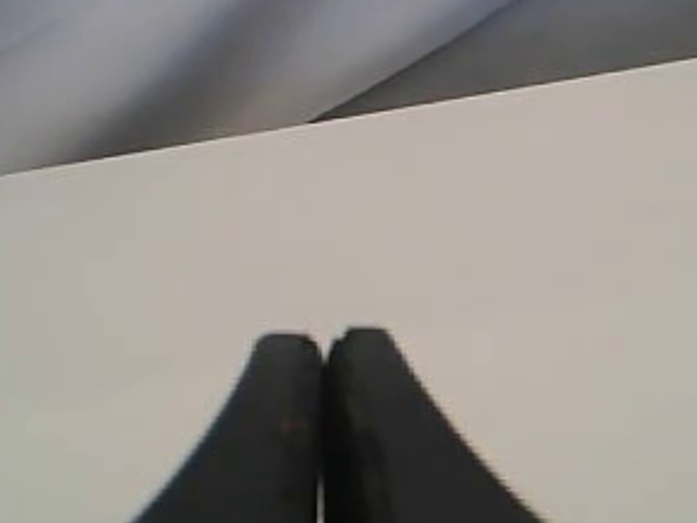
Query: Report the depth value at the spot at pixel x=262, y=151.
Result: 0.696 meters or so.
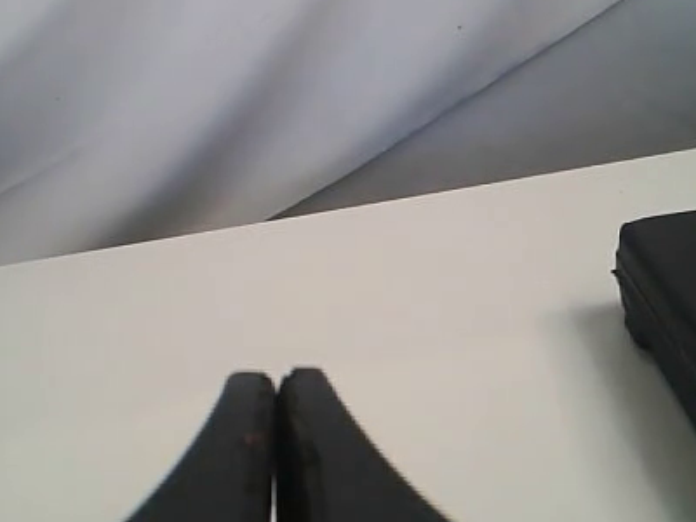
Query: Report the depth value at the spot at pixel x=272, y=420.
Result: 0.099 meters or so.
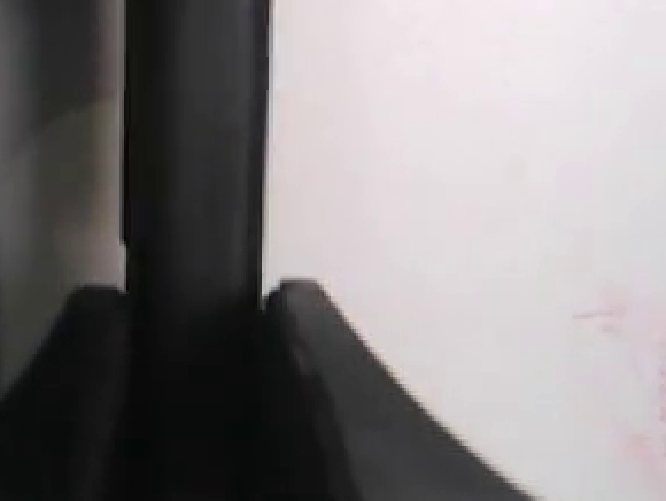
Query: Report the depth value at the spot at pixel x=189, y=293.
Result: 0.110 meters or so.
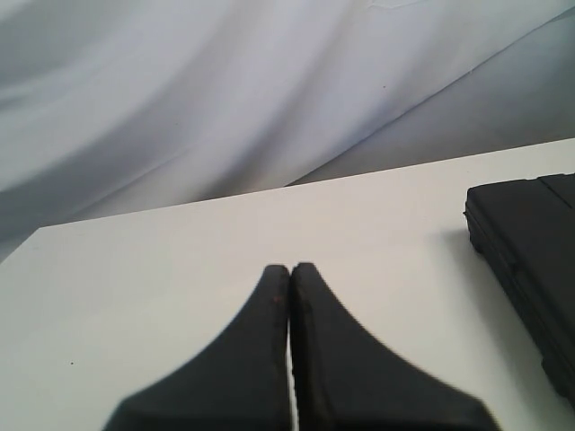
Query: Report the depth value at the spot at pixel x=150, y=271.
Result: 0.571 meters or so.
